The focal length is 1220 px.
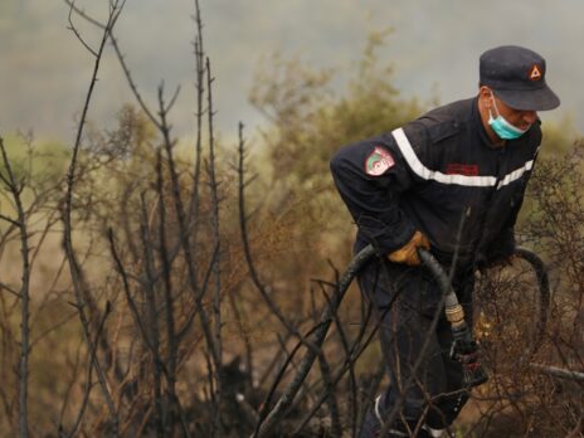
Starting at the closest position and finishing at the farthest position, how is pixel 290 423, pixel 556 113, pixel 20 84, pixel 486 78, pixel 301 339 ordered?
pixel 301 339 → pixel 486 78 → pixel 290 423 → pixel 556 113 → pixel 20 84

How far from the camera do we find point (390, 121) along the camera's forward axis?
1058 cm

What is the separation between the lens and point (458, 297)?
200 inches

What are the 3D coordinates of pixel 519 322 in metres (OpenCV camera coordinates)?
(0.90, 0.41, 4.89)

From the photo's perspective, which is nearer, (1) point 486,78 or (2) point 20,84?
(1) point 486,78

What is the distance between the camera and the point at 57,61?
137ft

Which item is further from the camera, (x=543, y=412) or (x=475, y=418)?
(x=475, y=418)

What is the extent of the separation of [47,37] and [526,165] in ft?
127

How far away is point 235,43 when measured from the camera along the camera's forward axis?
30641mm

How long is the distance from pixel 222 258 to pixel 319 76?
12.3 feet

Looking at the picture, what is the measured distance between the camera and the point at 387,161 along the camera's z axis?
4669 mm

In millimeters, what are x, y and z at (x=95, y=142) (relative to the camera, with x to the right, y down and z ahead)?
(-1212, -469, 7480)

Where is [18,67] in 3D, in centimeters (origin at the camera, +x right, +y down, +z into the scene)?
(-925, -513, 4097)

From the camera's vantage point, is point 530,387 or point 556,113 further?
point 556,113

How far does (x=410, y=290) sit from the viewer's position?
4829mm

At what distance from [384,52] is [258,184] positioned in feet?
5.30

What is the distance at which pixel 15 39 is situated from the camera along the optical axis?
41.8 meters

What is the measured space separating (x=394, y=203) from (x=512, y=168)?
50 cm

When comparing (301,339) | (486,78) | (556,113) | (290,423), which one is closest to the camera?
(301,339)

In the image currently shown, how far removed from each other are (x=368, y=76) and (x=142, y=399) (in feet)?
19.1

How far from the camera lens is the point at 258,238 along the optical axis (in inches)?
275

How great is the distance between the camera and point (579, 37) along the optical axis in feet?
60.2

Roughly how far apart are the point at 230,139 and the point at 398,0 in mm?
3513
